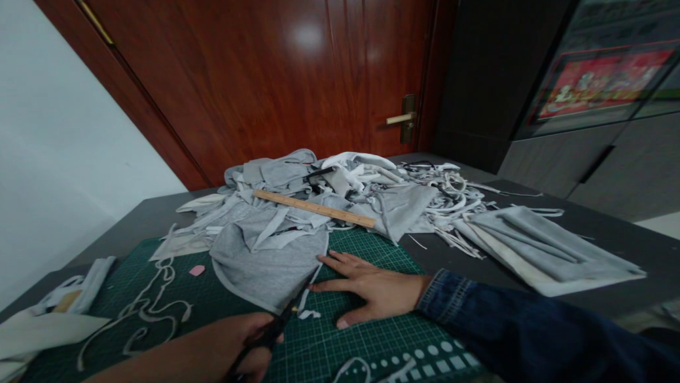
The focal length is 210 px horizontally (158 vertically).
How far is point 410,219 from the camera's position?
1.435 ft

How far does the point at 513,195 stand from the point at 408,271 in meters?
0.408

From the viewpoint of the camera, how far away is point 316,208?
1.525ft

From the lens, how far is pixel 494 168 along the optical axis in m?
0.689

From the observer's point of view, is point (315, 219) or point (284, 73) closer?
point (315, 219)

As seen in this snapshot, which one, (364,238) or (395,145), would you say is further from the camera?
(395,145)

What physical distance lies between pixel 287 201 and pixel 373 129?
0.561m

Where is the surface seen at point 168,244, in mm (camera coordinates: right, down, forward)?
(-392, 162, 444)

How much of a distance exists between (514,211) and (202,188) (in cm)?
95.8

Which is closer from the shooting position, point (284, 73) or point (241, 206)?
point (241, 206)

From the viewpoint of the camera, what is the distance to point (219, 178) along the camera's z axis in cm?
78.1

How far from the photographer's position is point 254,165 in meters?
0.569

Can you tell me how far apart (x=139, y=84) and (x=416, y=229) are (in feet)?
2.920

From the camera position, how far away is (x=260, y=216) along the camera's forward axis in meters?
0.466

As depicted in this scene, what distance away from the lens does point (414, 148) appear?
3.035 feet

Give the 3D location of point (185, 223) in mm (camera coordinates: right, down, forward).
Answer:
(-459, 125, 583)

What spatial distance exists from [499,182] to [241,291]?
716 mm

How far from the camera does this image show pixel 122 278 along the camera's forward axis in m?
0.365

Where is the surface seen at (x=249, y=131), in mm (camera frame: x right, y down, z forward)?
(-321, -284, 725)

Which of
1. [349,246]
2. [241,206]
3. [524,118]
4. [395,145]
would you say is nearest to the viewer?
[349,246]

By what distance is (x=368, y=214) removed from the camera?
0.445 m

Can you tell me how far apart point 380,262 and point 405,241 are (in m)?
0.085

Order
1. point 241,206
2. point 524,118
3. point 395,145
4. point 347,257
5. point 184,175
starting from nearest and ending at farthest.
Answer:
point 347,257 < point 241,206 < point 524,118 < point 184,175 < point 395,145
